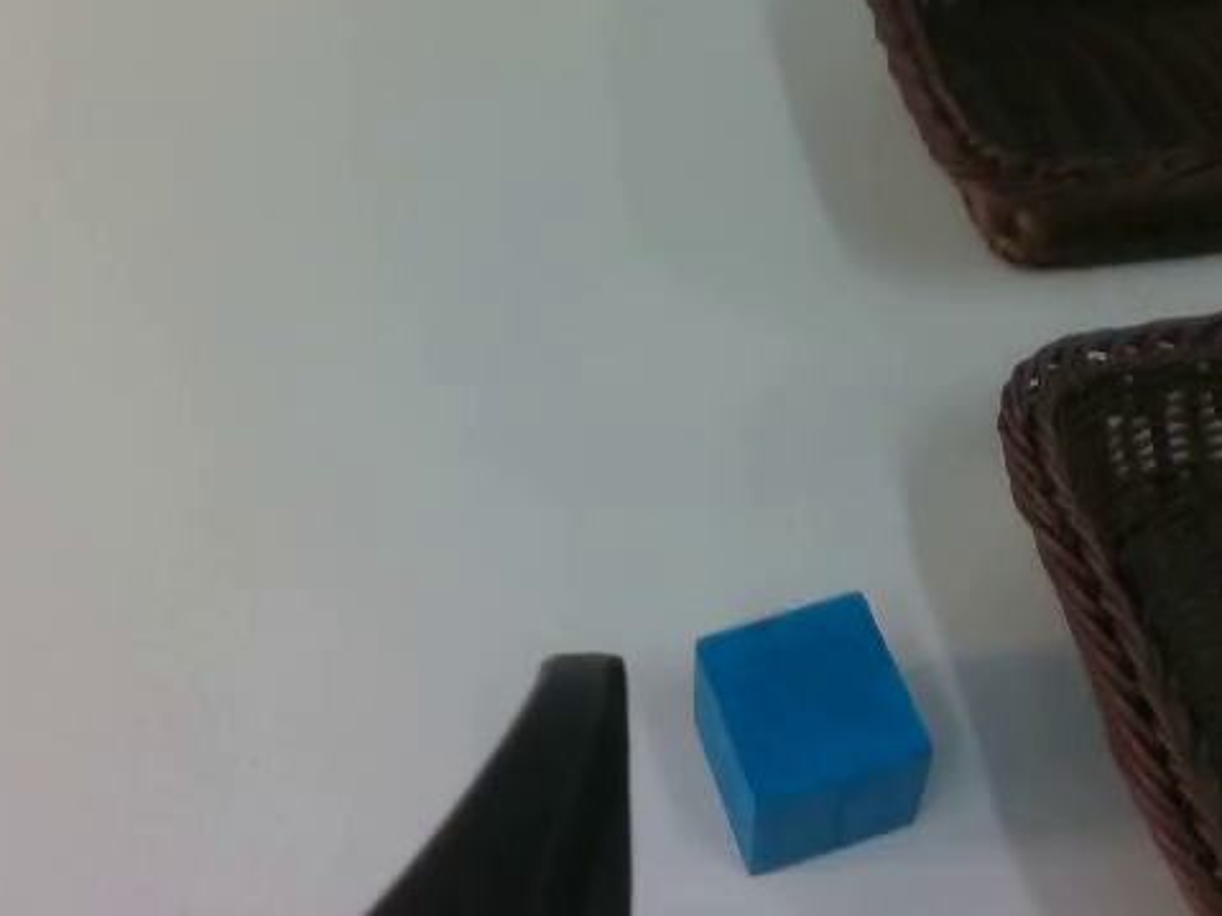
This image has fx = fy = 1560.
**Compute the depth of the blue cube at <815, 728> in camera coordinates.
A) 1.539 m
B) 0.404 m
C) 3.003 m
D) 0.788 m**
B

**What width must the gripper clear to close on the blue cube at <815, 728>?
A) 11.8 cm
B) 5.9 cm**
B

